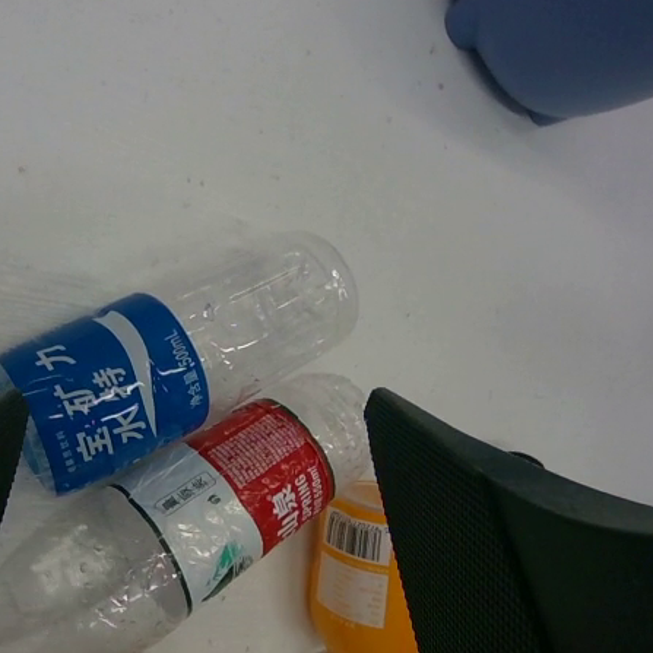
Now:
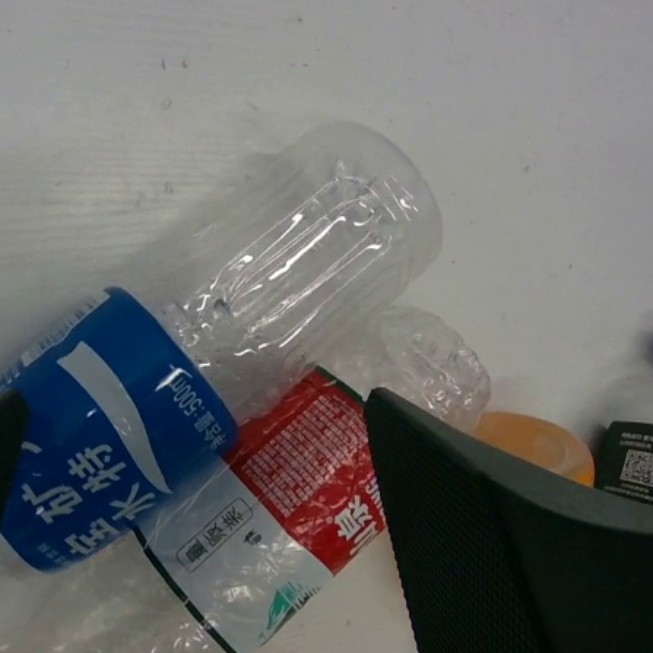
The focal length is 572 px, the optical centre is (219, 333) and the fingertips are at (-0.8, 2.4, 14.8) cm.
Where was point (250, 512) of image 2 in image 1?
[213, 481]
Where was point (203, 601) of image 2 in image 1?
[173, 539]
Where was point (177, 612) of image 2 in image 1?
[152, 545]
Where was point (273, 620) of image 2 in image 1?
[219, 572]
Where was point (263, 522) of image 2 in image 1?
[223, 489]
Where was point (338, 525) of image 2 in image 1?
[274, 503]
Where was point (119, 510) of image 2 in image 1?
[119, 425]
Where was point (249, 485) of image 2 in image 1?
[213, 464]
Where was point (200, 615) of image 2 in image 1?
[169, 550]
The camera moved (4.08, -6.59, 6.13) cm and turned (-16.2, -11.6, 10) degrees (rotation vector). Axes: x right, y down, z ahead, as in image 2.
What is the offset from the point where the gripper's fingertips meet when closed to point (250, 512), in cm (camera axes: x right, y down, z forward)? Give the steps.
Match in image 1: (213, 481)
Lens distortion: small
Corrected for the turn = (213, 481) rotated by (16.2, 11.6, -10) degrees = (340, 306)
Parallax in y = 306 − 512 = -206 px
Pixels from centre = 306 − 333 = -27 px
Depth = (focal length × move down − pixels from centre × move ahead) / parallax = (572 × (-6.59) − (-27) × 6.13) / (-206) = (-3769.48 − (-165.51)) / (-206) = -3603.97 / (-206) = 17.5 cm
Right of the camera = (x − centre x) × depth / focal length = (250 − 219) × 17.5 / 572 = 0.9 cm
Down from the camera = (y − centre y) × depth / focal length = (512 − 333) × 17.5 / 572 = 5.5 cm
Offset = (right, down, depth) − fingertips = (0.9, 5.5, 17.5) − (-0.8, 2.4, 14.8) = (1.7, 3.1, 2.7) cm
Between the fingers? no
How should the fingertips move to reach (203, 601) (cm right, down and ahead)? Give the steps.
Match in image 1: (173, 539)
Lens distortion: small
Corrected for the turn = (173, 539) rotated by (16.2, 11.6, -10) degrees = (310, 365)
Parallax in y = 365 − 601 = -236 px
Pixels from centre = 365 − 333 = 32 px
Depth = (focal length × move down − pixels from centre × move ahead) / parallax = (572 × (-6.59) − 32 × 6.13) / (-236) = (-3769.48 − 196.16) / (-236) = -3965.64 / (-236) = 16.8 cm
Right of the camera = (x − centre x) × depth / focal length = (203 − 219) × 16.8 / 572 = -0.5 cm
Down from the camera = (y − centre y) × depth / focal length = (601 − 333) × 16.8 / 572 = 7.9 cm
Offset = (right, down, depth) − fingertips = (-0.5, 7.9, 16.8) − (-0.8, 2.4, 14.8) = (0.3, 5.5, 2.0) cm
Between the fingers? no
